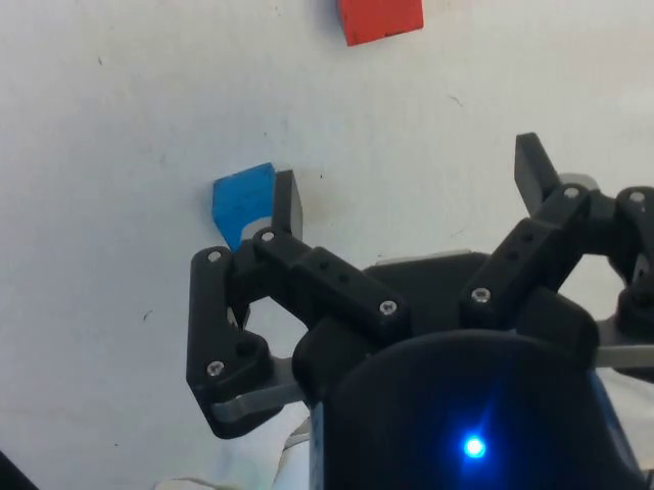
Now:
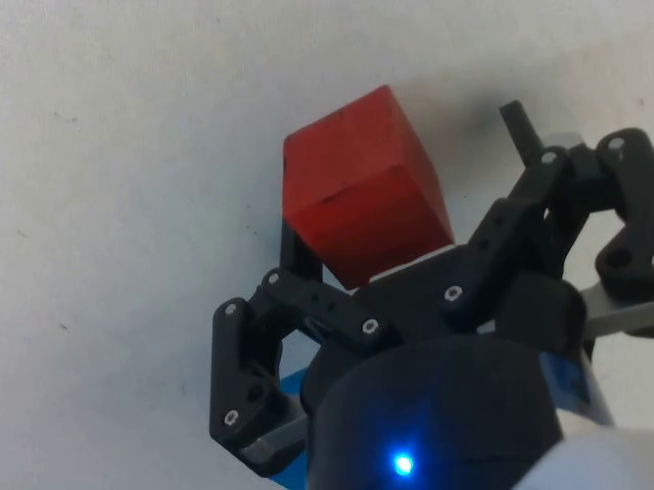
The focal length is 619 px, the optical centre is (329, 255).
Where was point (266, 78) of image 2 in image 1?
out of view
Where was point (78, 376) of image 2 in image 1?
[85, 117]
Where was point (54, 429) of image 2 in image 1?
[32, 176]
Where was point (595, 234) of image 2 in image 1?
[486, 90]
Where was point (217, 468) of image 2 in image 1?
[151, 262]
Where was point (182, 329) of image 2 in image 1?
[190, 92]
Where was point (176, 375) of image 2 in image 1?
[164, 141]
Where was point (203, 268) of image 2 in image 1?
[231, 36]
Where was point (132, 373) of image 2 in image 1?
[130, 128]
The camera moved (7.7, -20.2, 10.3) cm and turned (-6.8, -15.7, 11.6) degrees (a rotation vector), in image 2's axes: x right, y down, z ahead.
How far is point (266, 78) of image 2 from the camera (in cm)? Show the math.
Same point in image 1: out of view, so can't triangulate
Estimated depth ≈ 23.9 cm
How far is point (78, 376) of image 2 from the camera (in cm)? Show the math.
Same point in image 1: (85, 117)
Lens distortion: small
Corrected for the turn = (85, 117) rotated by (6.8, 15.7, -11.6) degrees = (233, 84)
Parallax in y = 84 − 376 = -292 px
Pixels from centre = 84 − 255 = -171 px
Depth = (focal length × move down − pixels from centre × move ahead) / parallax = (619 × (-20.2) − (-171) × 10.3) / (-292) = (-12503.8 − (-1761.3)) / (-292) = -10742.5 / (-292) = 36.8 cm
